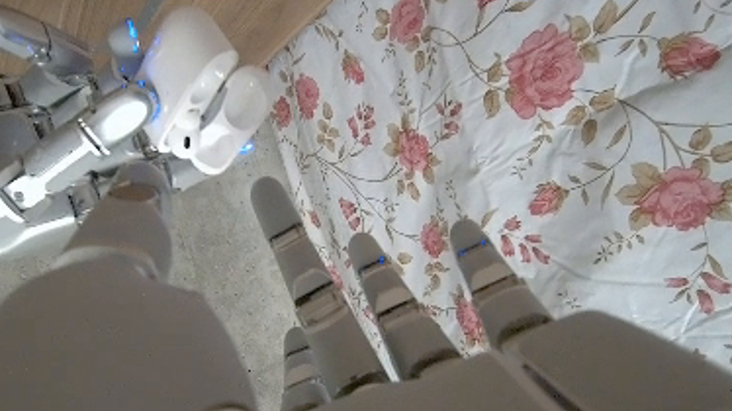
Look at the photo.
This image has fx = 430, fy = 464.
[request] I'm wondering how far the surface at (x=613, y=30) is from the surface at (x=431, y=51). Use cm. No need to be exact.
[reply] 20 cm
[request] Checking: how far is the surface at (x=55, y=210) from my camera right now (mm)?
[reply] 214 mm
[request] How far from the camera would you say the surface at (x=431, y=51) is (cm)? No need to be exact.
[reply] 61 cm
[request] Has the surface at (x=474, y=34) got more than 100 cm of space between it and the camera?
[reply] no
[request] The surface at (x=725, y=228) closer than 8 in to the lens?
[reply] no
